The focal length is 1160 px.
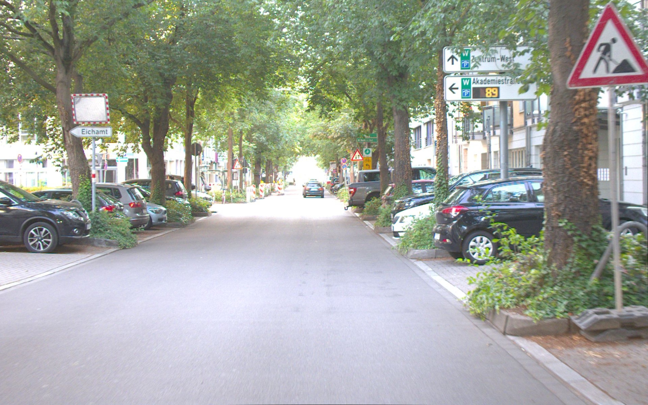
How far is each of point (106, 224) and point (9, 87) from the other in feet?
18.0

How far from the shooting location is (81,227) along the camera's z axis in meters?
25.9

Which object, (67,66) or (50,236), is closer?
(50,236)

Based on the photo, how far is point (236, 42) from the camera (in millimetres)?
37084

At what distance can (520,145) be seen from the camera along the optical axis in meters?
51.0

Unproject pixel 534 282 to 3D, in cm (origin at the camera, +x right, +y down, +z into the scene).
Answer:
(218, 86, 1183)

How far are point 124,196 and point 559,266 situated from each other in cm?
2370

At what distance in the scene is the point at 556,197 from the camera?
1157 centimetres

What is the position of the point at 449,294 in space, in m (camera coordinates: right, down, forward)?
(1.73, 1.29, 15.70)

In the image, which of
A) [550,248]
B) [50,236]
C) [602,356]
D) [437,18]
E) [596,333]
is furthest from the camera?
[50,236]

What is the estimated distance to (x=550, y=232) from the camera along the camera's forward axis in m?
13.4

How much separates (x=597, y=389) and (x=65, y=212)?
18.9 meters

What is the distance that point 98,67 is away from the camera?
109ft

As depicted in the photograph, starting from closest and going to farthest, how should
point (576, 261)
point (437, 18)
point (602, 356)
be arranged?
point (602, 356) < point (576, 261) < point (437, 18)

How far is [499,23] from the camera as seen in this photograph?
69.4 ft

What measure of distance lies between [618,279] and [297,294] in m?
5.30

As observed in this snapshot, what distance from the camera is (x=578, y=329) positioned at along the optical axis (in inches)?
428

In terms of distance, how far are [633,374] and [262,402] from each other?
3054 millimetres

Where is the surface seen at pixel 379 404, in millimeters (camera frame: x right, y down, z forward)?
(392, 1386, 7834)

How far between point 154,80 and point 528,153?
63.3 feet

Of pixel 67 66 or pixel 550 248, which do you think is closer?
pixel 550 248

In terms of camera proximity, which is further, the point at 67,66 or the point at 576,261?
the point at 67,66

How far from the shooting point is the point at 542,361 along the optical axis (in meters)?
9.96
